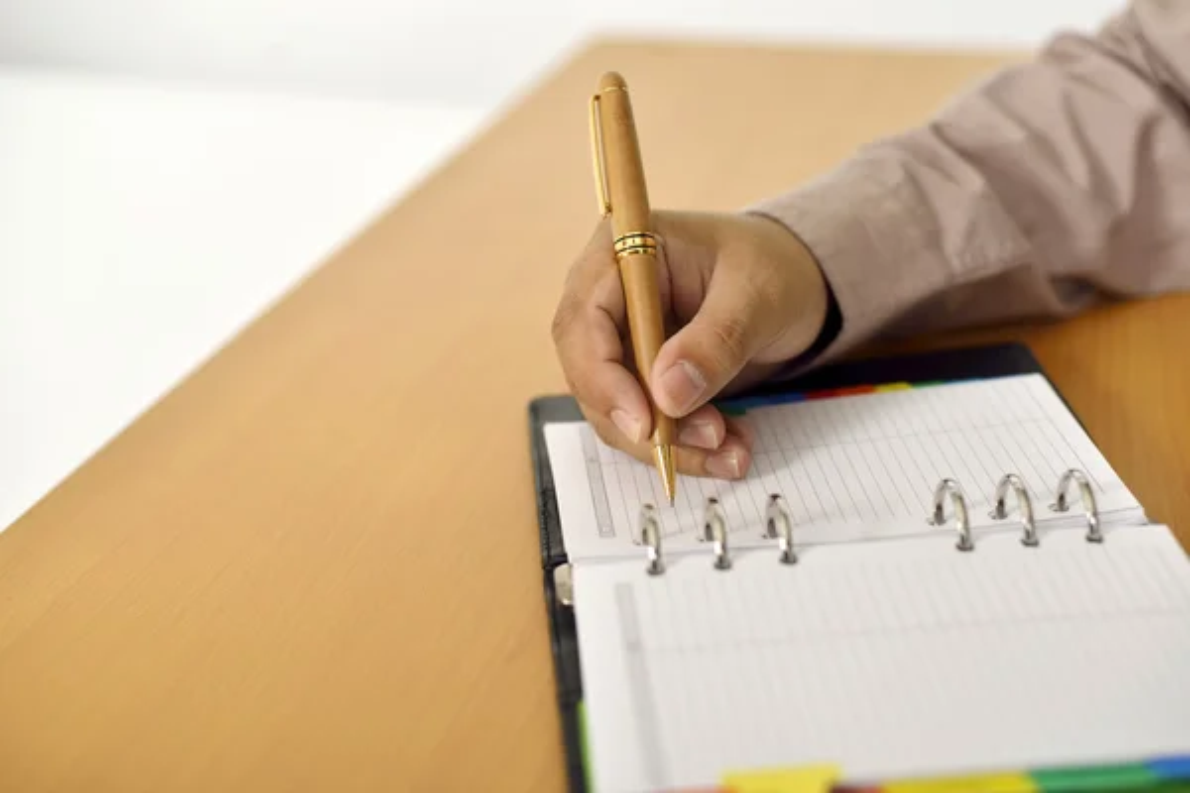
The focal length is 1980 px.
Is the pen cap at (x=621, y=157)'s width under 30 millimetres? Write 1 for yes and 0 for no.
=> 1
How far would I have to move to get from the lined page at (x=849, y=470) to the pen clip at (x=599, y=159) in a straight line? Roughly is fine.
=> 126 millimetres
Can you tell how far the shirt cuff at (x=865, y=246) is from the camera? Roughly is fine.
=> 661 millimetres
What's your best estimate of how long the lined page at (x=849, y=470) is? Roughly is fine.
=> 163 millimetres
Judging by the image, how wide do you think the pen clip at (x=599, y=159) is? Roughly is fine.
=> 3 millimetres
